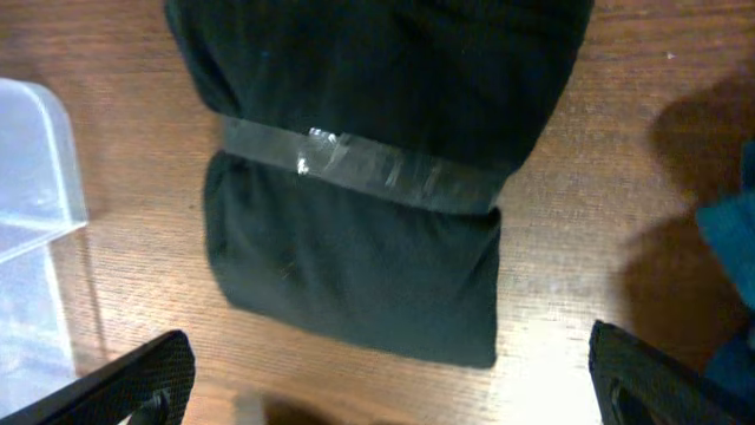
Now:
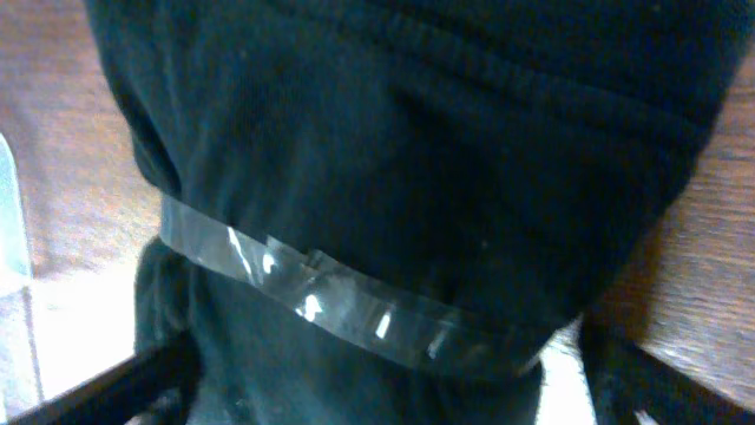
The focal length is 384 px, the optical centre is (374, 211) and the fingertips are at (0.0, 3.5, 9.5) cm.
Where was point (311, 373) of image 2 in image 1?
[345, 226]
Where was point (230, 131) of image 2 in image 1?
[284, 56]
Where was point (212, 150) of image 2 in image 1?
[271, 71]
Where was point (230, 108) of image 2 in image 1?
[284, 39]
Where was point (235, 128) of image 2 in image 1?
[287, 53]
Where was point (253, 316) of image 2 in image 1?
[299, 196]
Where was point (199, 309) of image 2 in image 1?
[260, 196]
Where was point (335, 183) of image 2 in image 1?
[359, 82]
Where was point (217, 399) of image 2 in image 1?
[274, 263]
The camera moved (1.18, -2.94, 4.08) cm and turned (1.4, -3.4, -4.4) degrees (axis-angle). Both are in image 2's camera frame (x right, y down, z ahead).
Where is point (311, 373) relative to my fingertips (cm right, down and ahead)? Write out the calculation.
Match in image 1: (345, 226)
Lens distortion: small
Without the rotation = (345, 226) rotated by (-1.4, 3.4, 4.4) degrees = (366, 234)
Parallax in y = 234 − 373 = -139 px
Pixels from centre = 234 − 211 = 23 px
Depth = (focal length × move down − pixels from centre × move ahead) ÷ parallax = (384 × (-2.94) − 23 × 4.08) ÷ (-139) = (-1128.96 − 93.84) ÷ (-139) = -1222.8 ÷ (-139) = 8.8 cm
Right of the camera = (x − centre x) × depth ÷ focal length = (311 − 374) × 8.8 ÷ 384 = -1.4 cm
Down from the camera = (y − centre y) × depth ÷ focal length = (373 − 211) × 8.8 ÷ 384 = 3.7 cm
From the fingertips = (right, down, depth) − fingertips = (-1.4, 3.7, 8.8) − (0.0, 3.5, 9.5) = (-1.4, 0.2, -0.7) cm
Between the fingers? yes
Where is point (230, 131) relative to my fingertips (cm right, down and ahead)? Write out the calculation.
Match in image 1: (284, 56)
Lens distortion: small
Without the rotation = (284, 56) rotated by (-1.4, 3.4, 4.4) degrees = (320, 63)
Parallax in x = 320 − 230 = 90 px
Pixels from centre = 320 − 374 = -54 px
Depth = (focal length × move right − pixels from centre × move ahead) ÷ parallax = (384 × 1.18 − (-54) × 4.08) ÷ 90 = (453.12 − (-220.32)) ÷ 90 = 673.44 ÷ 90 = 7.5 cm
Right of the camera = (x − centre x) × depth ÷ focal length = (230 − 374) × 7.5 ÷ 384 = -2.8 cm
Down from the camera = (y − centre y) × depth ÷ focal length = (131 − 211) × 7.5 ÷ 384 = -1.6 cm
From the fingertips = (right, down, depth) − fingertips = (-2.8, -1.6, 7.5) − (0.0, 3.5, 9.5) = (-2.8, -5.1, -2.0) cm
Between the fingers? no
